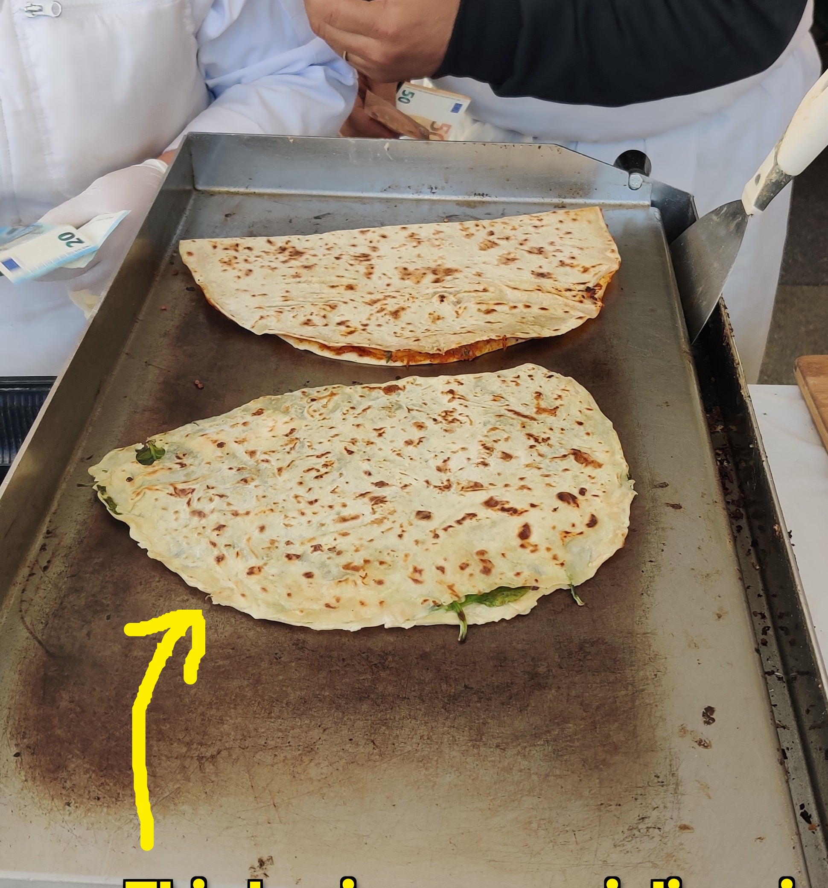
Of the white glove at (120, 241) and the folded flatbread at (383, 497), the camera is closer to the folded flatbread.
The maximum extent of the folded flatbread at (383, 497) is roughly 37 centimeters.
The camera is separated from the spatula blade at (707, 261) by 102 centimeters.
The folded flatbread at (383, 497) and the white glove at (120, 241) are 40 centimeters apart.
